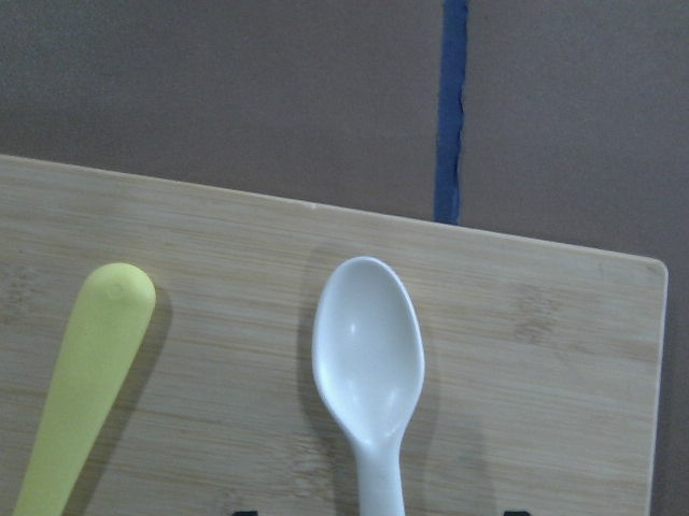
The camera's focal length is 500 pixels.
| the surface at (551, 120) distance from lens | 18.5 centimetres |
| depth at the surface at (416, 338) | 15.6 centimetres |
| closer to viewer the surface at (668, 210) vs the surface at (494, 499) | The surface at (494, 499) |
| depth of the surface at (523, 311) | 16.5 centimetres |
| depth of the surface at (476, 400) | 16.1 centimetres |
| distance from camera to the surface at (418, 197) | 18.0 centimetres |
